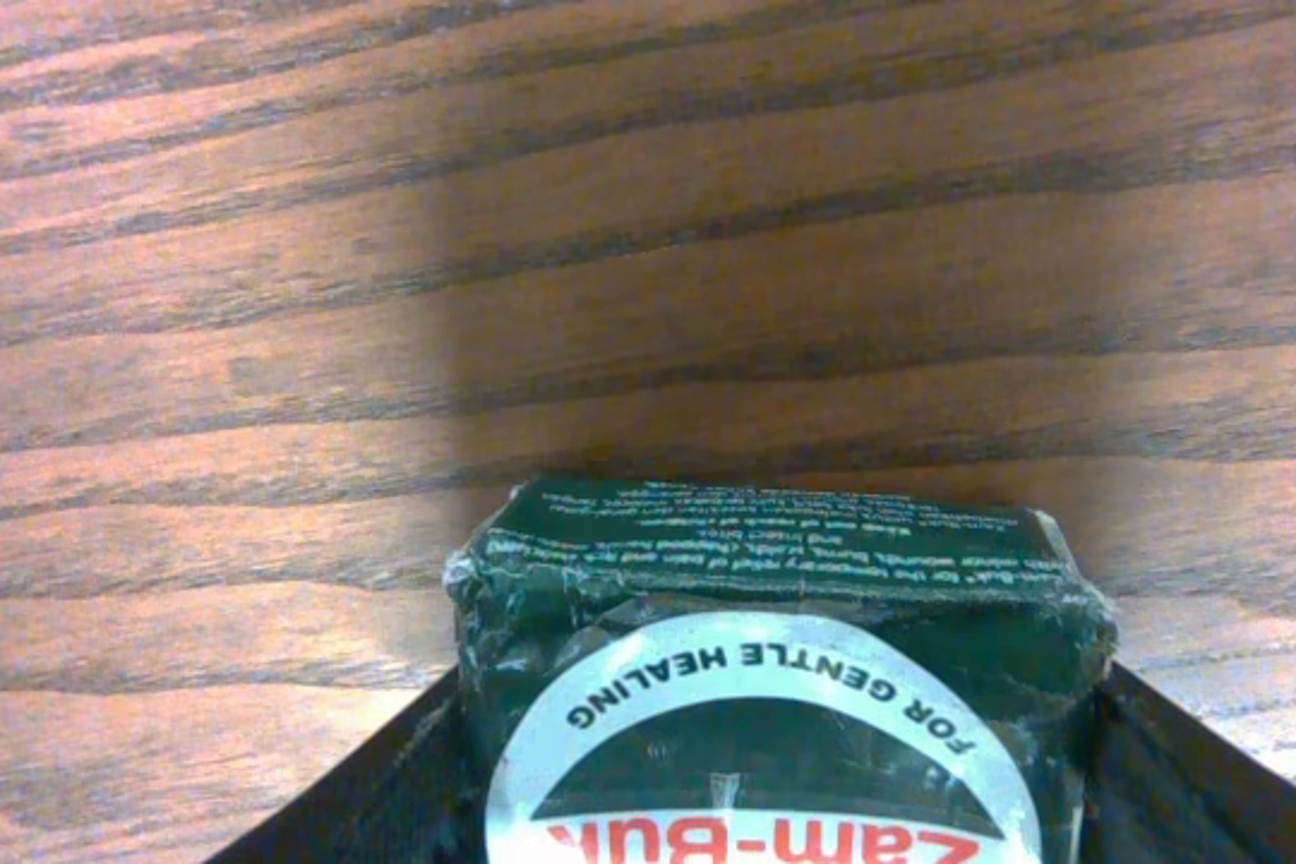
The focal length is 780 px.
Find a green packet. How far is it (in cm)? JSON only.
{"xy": [781, 673], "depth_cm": 6.7}
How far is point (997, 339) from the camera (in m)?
0.088
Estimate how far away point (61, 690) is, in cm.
10.8
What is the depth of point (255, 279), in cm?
9.1
